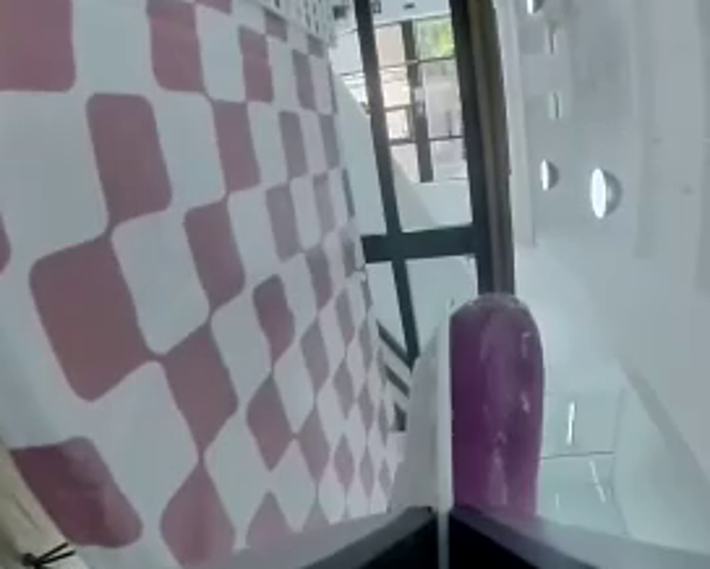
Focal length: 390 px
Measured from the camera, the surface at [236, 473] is 34 cm away.
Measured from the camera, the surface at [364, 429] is 70 cm away.
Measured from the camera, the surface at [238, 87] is 41 cm away.
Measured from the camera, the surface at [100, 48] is 24 cm away.
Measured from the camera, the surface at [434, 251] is 85 cm away.
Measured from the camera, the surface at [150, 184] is 29 cm away.
